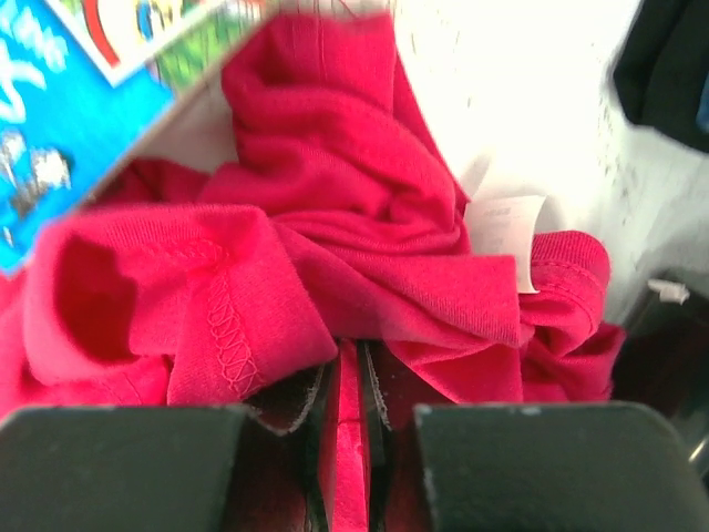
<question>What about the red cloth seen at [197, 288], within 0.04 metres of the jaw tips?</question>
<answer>Nope</answer>
